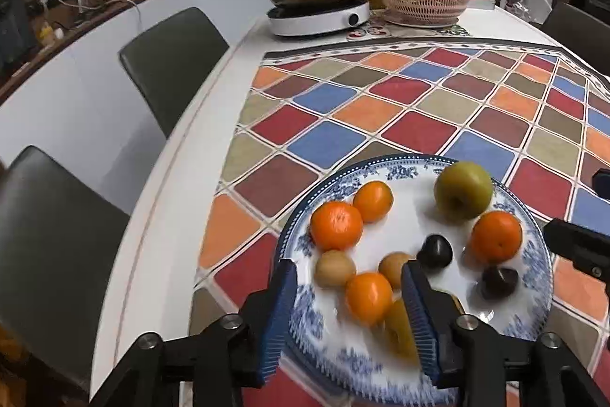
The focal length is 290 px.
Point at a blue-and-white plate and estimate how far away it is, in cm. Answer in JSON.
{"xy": [345, 352], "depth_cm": 16.9}
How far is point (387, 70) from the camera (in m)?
0.436
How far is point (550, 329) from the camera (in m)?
0.162
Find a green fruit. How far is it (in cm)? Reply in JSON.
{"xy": [464, 184], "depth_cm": 20.7}
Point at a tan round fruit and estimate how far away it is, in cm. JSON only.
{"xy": [334, 268], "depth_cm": 19.8}
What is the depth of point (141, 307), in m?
0.203
